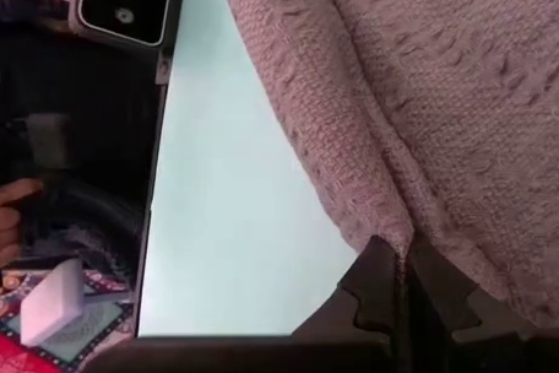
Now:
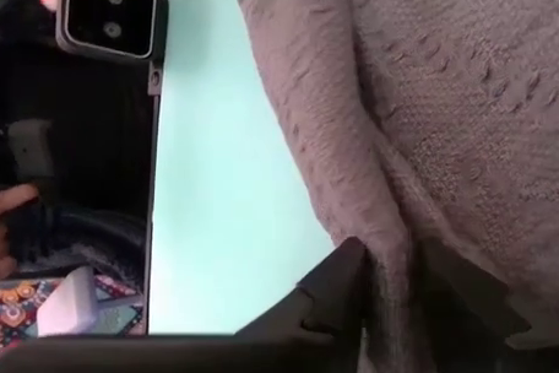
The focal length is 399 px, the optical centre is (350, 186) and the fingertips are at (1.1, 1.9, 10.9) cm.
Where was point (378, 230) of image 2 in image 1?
[394, 221]
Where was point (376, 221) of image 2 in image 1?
[392, 213]
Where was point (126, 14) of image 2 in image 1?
[140, 1]
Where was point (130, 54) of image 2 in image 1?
[142, 41]
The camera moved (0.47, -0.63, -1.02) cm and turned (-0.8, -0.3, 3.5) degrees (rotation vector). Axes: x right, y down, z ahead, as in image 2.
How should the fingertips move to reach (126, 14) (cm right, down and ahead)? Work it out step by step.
In image 1: (140, 1)
Lens distortion: small
Corrected for the turn = (140, 1) rotated by (0.8, 0.3, -3.5) degrees = (130, 8)
Disparity in y = 8 − 14 = -6 px, too small to triangulate
Depth by eye ≈ 23.9 cm
Right of the camera ≈ -13.6 cm
Down from the camera ≈ -10.5 cm
Offset = (right, down, depth) − fingertips = (-13.6, -10.5, 23.9) − (1.1, 1.9, 10.9) = (-14.7, -12.4, 13.0) cm
Between the fingers? no
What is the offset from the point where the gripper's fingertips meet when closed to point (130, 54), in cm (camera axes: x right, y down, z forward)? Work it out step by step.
In image 1: (142, 41)
Lens distortion: small
Corrected for the turn = (142, 41) rotated by (0.8, 0.3, -3.5) degrees = (135, 48)
Disparity in y = 48 − 54 = -6 px, too small to triangulate
Depth by eye ≈ 24.1 cm
Right of the camera ≈ -13.4 cm
Down from the camera ≈ -8.1 cm
Offset = (right, down, depth) − fingertips = (-13.4, -8.1, 24.1) − (1.1, 1.9, 10.9) = (-14.5, -10.0, 13.2) cm
Between the fingers? no
